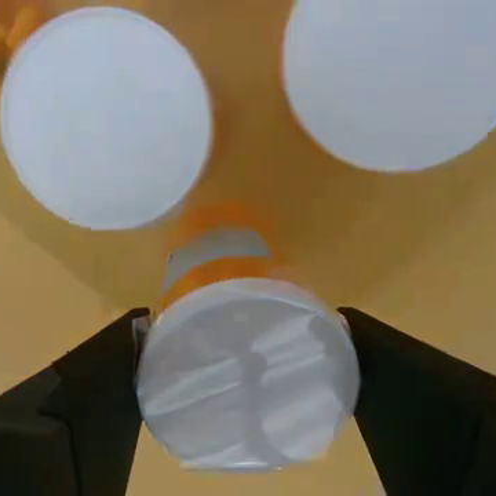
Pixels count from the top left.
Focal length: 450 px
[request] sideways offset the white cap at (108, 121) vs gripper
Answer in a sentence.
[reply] It's 3.0 cm left.
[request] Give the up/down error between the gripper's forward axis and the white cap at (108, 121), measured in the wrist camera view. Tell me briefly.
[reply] Roughly 4.9 cm up.
